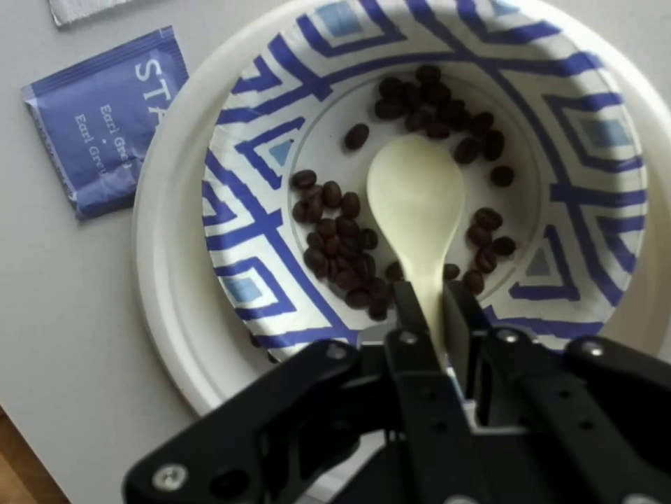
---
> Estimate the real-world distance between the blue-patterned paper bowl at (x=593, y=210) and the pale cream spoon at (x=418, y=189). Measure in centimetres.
5.9
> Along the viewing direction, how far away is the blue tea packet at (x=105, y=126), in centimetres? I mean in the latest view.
21.8
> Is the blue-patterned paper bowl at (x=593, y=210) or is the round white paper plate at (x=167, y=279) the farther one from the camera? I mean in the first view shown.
round white paper plate
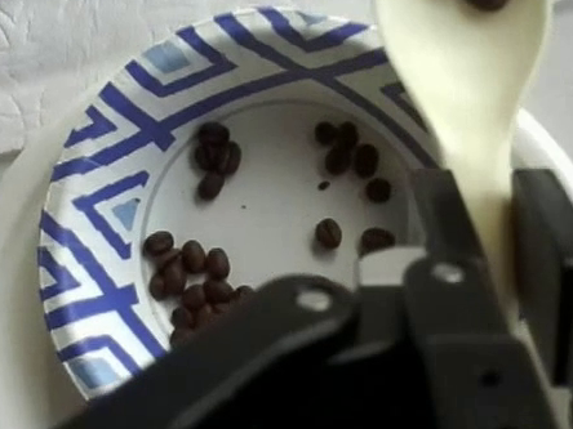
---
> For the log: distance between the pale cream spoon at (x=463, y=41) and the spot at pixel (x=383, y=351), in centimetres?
8.2
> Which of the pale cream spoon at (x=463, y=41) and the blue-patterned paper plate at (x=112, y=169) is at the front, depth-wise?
pale cream spoon
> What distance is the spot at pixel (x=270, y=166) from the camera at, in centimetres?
32.4
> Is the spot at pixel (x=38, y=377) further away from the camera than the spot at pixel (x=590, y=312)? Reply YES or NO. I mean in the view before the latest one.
YES
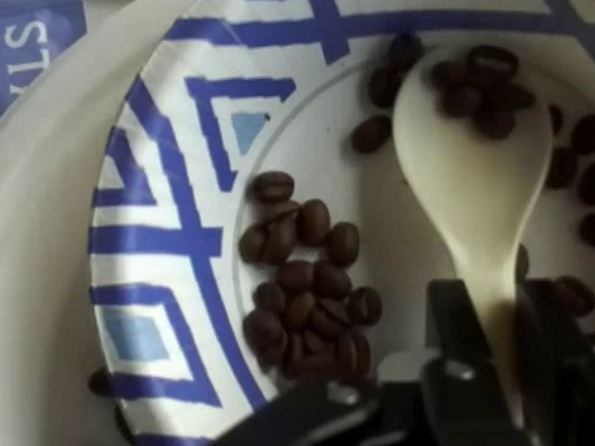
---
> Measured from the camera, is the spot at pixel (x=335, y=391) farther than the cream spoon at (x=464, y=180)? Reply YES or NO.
NO
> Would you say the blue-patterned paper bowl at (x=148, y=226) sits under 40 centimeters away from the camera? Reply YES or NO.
YES
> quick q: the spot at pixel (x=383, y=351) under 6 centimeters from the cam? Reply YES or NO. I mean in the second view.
NO
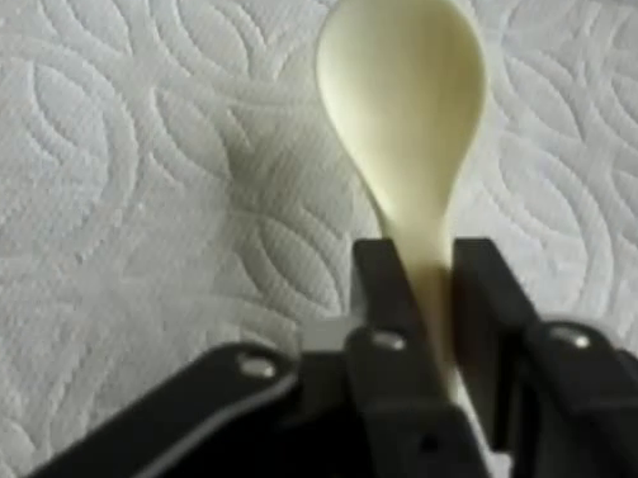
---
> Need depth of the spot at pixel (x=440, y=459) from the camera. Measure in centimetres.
9.8
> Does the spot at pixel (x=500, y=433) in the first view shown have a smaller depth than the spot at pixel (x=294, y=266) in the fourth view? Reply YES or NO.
YES
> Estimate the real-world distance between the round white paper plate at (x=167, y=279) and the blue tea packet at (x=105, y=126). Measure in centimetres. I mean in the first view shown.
7.0
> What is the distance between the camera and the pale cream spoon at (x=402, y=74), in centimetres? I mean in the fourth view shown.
18.6
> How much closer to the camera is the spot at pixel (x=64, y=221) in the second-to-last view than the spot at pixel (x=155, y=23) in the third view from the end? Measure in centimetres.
13.8
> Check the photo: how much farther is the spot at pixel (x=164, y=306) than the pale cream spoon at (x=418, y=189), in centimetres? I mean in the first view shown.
3.6
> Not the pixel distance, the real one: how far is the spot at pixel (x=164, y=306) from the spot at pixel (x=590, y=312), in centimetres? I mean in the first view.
16.9
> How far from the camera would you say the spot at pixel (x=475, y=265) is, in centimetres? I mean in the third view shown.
17.1
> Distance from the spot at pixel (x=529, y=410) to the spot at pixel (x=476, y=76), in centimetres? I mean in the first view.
12.4
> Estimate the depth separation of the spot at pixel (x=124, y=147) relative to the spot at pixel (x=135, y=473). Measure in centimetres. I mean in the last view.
9.8
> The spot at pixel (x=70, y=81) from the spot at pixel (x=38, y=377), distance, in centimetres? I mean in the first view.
15.7
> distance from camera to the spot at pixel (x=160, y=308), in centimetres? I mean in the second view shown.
32.5
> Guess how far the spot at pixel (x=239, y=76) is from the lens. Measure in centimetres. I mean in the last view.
21.0
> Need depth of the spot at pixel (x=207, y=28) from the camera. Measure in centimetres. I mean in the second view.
29.3
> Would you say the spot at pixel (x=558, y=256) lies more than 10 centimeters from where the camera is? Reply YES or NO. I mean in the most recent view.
YES
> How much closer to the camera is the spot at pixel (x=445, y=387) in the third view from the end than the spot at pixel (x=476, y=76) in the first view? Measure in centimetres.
8.1
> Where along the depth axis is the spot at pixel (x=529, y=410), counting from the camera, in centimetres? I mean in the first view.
9.6
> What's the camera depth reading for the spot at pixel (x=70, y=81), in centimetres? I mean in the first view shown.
21.7
